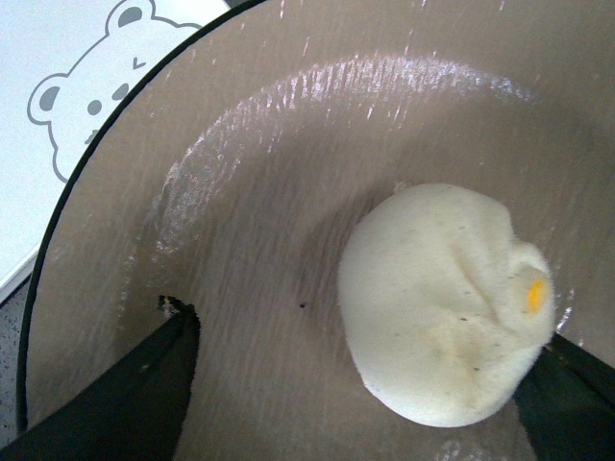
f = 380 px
Tell me the sideways offset of the plate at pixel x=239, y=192 relative to the end effector. No need to be exact. left: 3 cm
Left or right: which way must the jaws travel to line up with the bun? right
what depth is the bun at
No need to be exact. 8 cm
Along the approach direction, how far is the plate past the fingertips? No need to be exact. 6 cm
Teleop check: in the wrist view, should I jog up or down to line up with the bun, and how far? No need to be exact. up: 2 cm
